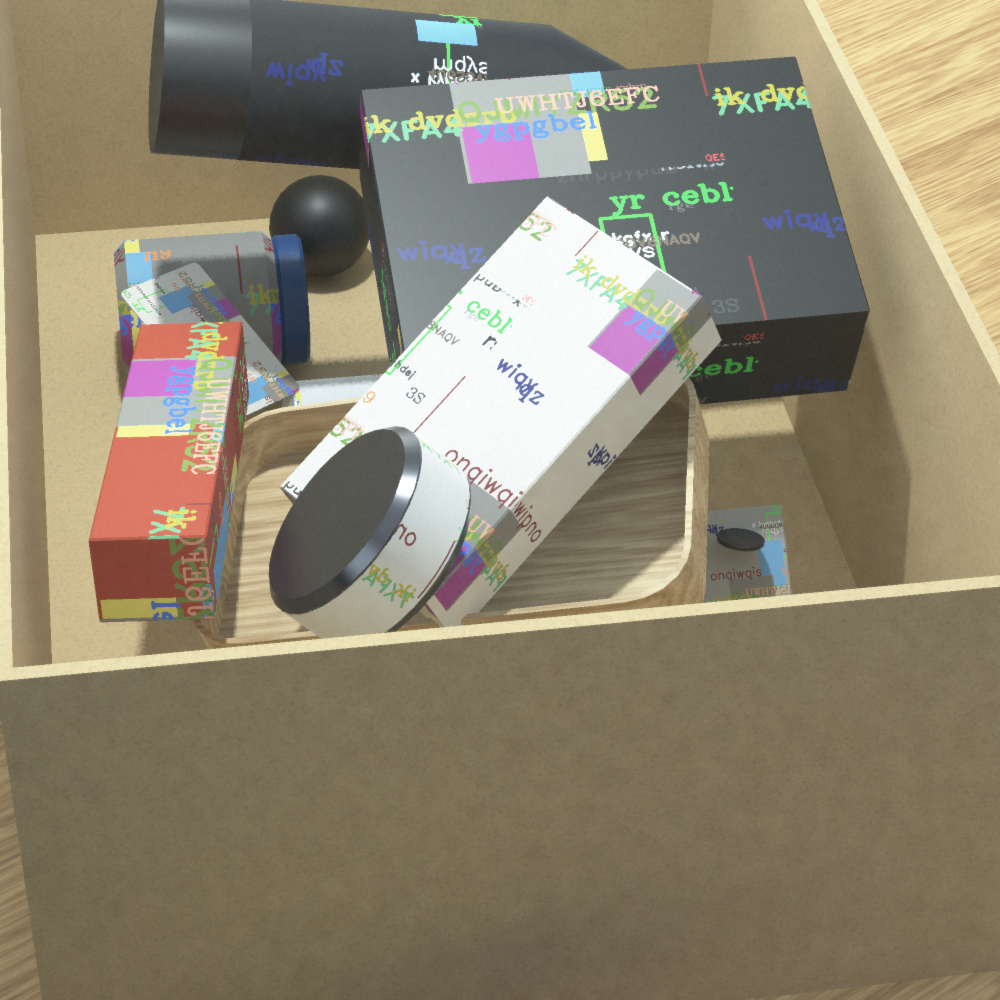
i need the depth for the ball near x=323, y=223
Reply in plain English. I'd estimate 1.391 m.
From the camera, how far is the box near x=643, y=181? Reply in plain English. The box near x=643, y=181 sits about 1.127 m away.
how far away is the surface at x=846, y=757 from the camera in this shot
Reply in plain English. Looks like 0.962 m.
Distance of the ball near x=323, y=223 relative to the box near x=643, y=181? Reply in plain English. Looks like 0.308 m.
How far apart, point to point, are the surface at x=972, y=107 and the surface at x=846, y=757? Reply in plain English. Close to 0.735 m.
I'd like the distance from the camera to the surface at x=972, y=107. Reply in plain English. That's 1.591 m.
